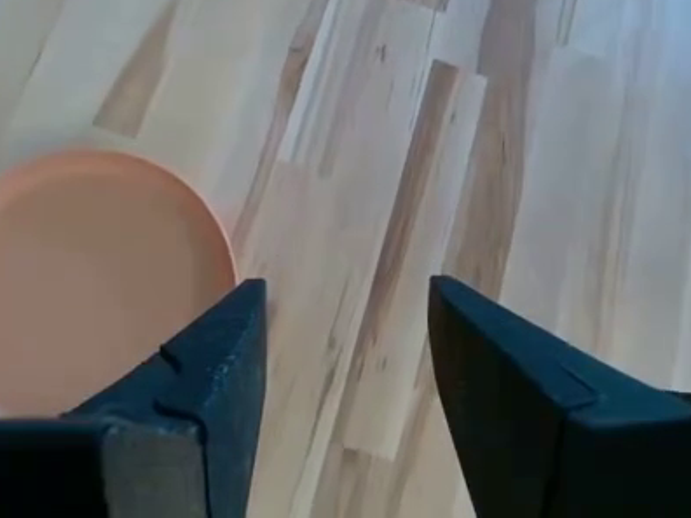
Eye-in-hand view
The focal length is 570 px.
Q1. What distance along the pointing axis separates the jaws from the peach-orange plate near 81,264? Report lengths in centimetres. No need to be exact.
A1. Approximately 23 cm.

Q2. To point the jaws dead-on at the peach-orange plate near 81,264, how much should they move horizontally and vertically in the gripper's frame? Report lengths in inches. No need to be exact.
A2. 6 in to the left and 4 in down.

